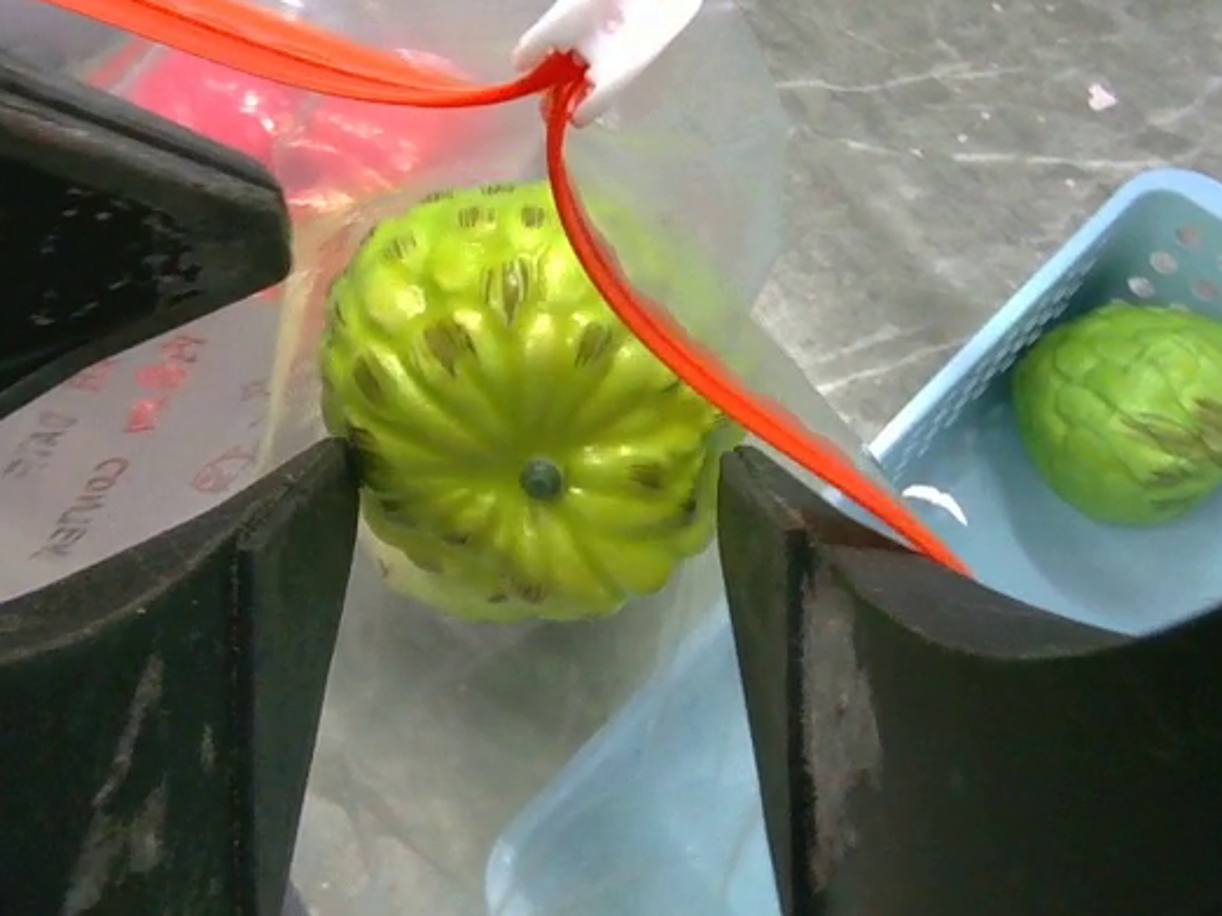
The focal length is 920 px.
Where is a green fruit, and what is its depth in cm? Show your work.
Pixel: (1141, 403)
Edge pixels: (1054, 488), (1219, 323)
Apparent span = sqrt((1219 - 1054)^2 + (488 - 323)^2) = 233 px
Actual span: about 7.0 cm
Distance from the camera = focal length * actual span / apparent span = 920 * 7.0 / 233 = 27.6 cm
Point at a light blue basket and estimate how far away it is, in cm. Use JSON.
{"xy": [646, 830], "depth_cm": 30.1}
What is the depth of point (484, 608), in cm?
15.5
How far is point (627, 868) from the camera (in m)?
0.298
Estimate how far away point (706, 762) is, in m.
0.307
